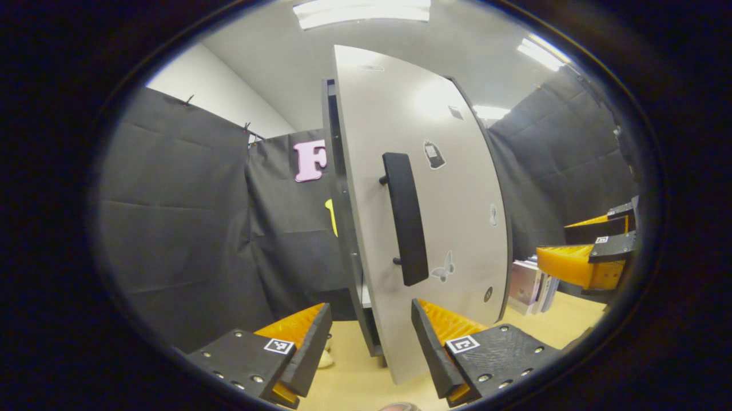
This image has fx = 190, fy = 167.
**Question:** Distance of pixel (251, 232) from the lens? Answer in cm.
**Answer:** ~91.4 cm

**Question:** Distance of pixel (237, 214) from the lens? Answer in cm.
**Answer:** ~84.9 cm

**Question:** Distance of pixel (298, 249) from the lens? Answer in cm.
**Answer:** ~93.3 cm

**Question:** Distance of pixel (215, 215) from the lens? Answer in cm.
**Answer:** ~72.1 cm

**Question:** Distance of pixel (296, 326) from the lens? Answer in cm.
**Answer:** ~9.7 cm

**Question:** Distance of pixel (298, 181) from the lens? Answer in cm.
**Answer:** ~105.6 cm

